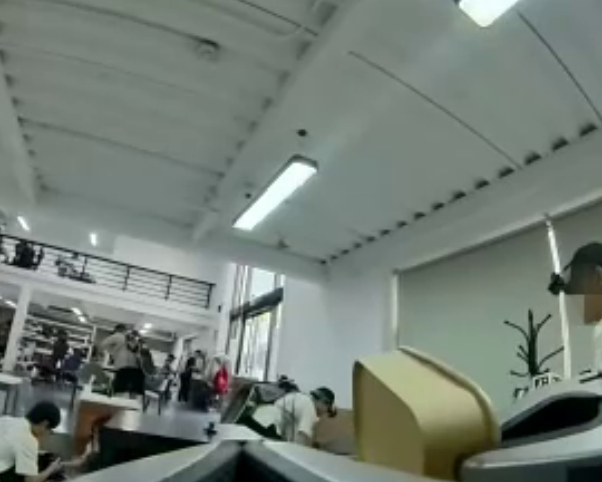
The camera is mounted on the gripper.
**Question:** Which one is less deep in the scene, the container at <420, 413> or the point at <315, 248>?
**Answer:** the container at <420, 413>

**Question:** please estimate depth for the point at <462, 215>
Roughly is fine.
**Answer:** approximately 2.9 m

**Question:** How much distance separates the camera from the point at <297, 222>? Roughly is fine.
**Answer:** approximately 3.5 m

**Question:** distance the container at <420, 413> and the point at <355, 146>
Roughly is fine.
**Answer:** approximately 2.4 m

